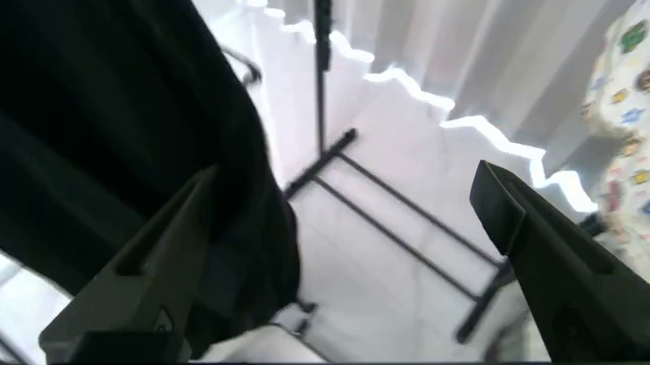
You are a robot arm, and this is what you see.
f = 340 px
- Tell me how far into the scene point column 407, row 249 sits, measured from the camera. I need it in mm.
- It's roughly 1120 millimeters from the lens.
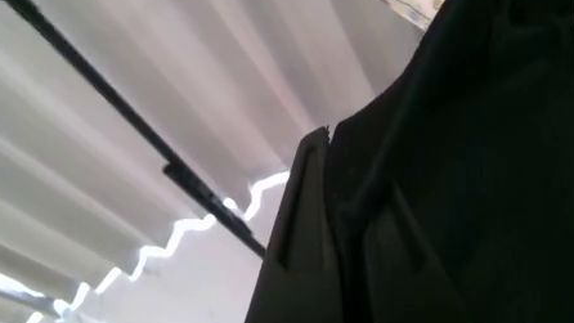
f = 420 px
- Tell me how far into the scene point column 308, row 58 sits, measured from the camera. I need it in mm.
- It's roughly 1381 millimeters from the lens.
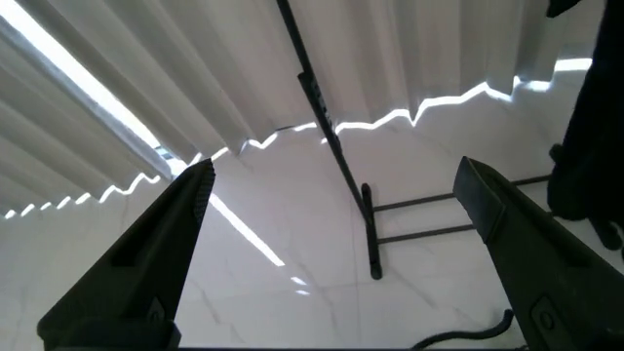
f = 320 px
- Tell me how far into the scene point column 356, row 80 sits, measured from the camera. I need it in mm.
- It's roughly 1400 millimeters from the lens.
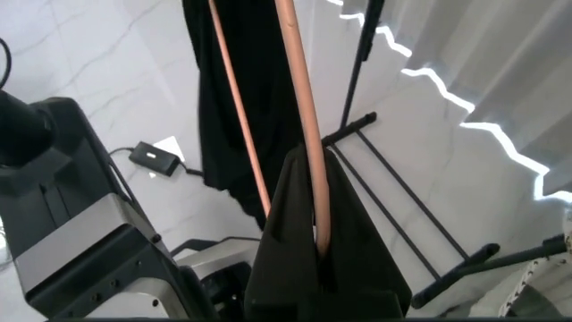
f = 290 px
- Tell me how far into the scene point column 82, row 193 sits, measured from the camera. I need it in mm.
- It's roughly 382 millimeters from the lens.
